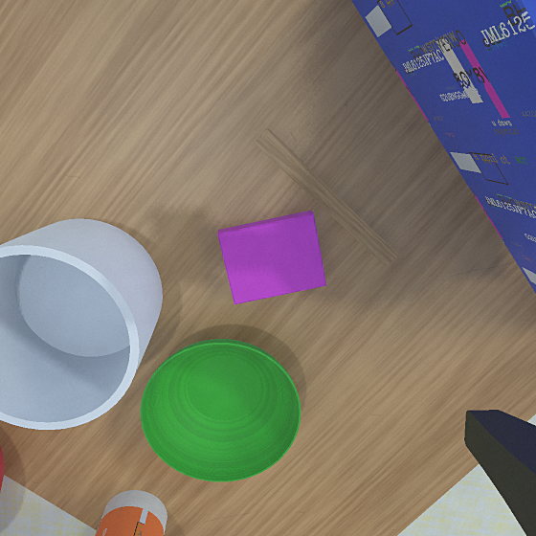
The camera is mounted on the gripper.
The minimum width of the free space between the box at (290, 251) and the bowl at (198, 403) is 0.021 m.
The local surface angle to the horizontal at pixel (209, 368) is 0°.
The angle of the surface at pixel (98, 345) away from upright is 90°.
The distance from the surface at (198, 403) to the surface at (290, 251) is 0.122 m.
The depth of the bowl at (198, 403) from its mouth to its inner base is 0.031 m.
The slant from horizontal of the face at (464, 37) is 90°.
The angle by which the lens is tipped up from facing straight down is 17°.
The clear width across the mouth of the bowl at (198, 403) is 0.094 m.
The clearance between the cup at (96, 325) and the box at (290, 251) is 0.042 m.
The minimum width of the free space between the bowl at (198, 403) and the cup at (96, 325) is 0.012 m.
